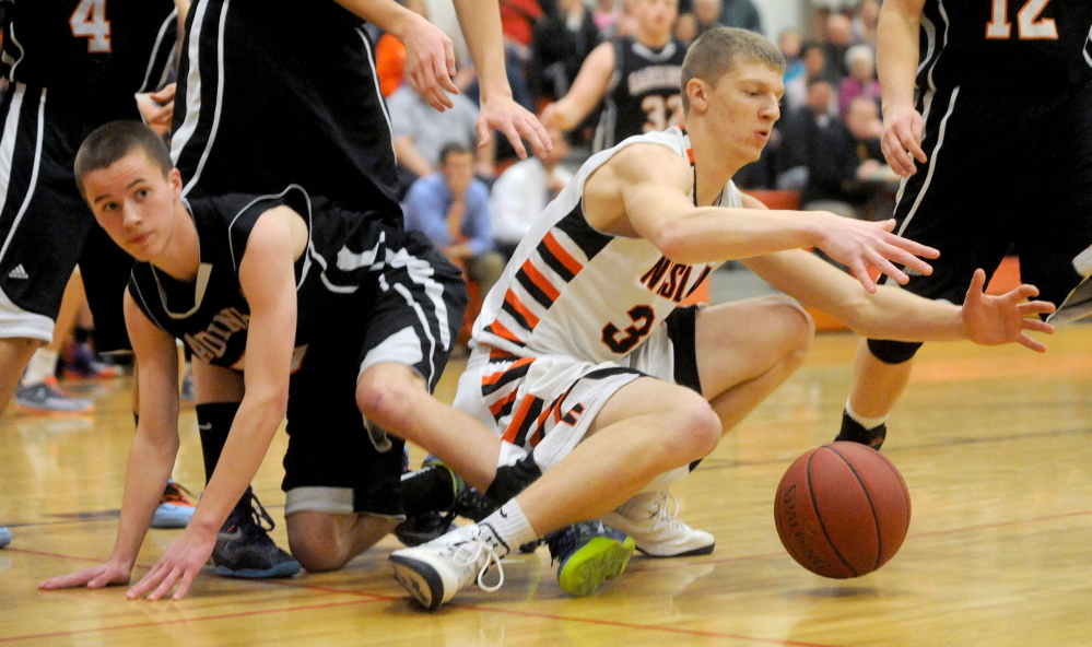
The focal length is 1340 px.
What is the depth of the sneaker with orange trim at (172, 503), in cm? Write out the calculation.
Opposite edges: (172, 479), (151, 527)
Real size ≈ 17.4 cm
Size in pixels = √((172 − 151)² + (527 − 479)²) = 52 px
Depth = focal length × real size / size in pixels = 1340 × 17.4 / 52 = 448.4 cm
